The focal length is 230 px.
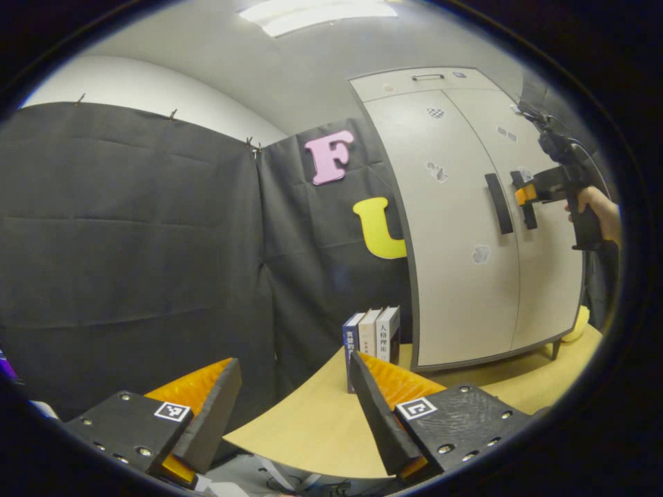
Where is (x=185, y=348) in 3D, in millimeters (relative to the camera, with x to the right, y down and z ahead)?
(-551, 451, 639)

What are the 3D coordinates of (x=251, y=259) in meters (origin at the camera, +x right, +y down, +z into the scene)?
(-0.416, 0.068, 1.100)

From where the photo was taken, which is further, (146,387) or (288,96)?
(288,96)

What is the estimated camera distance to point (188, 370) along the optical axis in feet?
2.013

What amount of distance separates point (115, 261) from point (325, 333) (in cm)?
111.4

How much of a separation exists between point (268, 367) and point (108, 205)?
1186mm

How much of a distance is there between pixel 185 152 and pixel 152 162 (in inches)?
8.03

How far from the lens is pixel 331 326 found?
1180 mm

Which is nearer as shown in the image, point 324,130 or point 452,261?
point 452,261

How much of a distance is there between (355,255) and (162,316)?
924mm

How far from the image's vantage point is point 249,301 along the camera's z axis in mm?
1024

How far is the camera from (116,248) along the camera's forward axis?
467 mm

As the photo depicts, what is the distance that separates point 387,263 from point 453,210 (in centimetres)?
64.7

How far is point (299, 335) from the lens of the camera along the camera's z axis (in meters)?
1.192

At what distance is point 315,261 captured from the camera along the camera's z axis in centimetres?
118.3

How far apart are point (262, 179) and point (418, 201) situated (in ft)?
3.447

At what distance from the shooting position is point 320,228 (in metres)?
1.173

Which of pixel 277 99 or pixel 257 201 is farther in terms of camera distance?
pixel 277 99

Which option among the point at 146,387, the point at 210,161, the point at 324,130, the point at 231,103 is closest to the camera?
the point at 146,387

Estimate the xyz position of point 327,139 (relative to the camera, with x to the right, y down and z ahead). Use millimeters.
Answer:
(0, -740, 1174)

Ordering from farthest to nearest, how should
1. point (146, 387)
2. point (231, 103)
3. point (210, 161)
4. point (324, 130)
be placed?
point (231, 103) → point (324, 130) → point (210, 161) → point (146, 387)

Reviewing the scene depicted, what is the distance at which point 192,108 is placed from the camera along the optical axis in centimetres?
122.0

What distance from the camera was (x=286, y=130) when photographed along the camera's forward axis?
270.8cm
